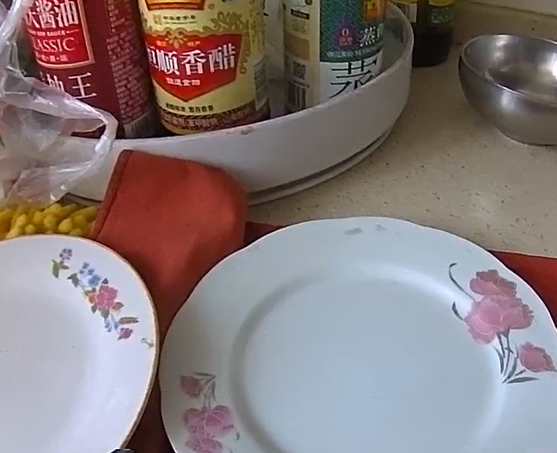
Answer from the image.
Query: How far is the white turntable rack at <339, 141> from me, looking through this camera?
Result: 0.341 meters
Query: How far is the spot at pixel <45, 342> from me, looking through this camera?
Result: 0.257 meters
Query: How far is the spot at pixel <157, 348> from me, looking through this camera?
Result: 0.233 meters
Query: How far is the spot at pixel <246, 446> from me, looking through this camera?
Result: 0.214 meters
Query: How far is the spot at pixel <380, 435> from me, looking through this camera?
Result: 0.219 meters
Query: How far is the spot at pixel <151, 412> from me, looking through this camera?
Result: 0.227 meters
